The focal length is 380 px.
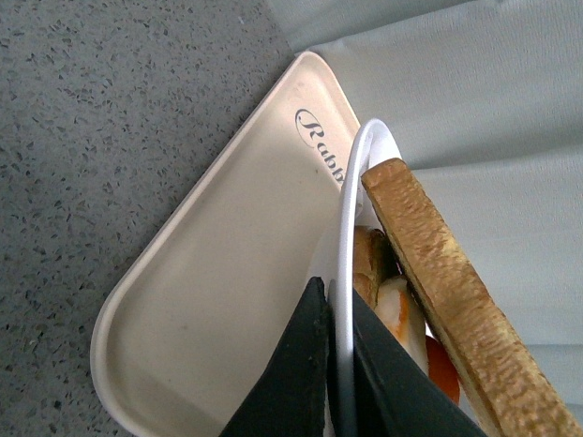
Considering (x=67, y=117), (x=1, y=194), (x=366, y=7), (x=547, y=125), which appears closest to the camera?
(x=1, y=194)

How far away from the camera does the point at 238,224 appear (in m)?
0.20

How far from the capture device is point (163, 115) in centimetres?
17.1

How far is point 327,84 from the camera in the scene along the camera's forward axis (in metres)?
0.29

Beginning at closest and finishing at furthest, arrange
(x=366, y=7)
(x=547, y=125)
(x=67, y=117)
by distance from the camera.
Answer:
(x=67, y=117) < (x=366, y=7) < (x=547, y=125)

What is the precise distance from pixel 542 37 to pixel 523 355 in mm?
208

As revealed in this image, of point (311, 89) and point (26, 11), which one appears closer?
point (26, 11)

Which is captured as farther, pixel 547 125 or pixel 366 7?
pixel 547 125

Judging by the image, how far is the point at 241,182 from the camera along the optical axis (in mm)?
204

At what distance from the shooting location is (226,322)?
6.72 inches

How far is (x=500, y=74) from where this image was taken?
0.25 meters

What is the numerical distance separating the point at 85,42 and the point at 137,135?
0.128 ft

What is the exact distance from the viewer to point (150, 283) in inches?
5.59

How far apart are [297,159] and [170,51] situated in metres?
0.10

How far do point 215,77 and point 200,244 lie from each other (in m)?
0.10

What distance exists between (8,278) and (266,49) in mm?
204

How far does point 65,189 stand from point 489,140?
29.2cm

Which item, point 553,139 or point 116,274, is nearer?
point 116,274

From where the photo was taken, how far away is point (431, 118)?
0.29 m

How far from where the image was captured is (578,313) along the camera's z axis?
1.241ft

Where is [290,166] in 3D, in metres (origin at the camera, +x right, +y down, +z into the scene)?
(-0.001, -0.034, 0.244)

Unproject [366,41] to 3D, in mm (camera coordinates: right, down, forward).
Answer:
(52, -123, 260)

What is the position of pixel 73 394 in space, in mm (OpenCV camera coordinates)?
(-69, 55, 116)
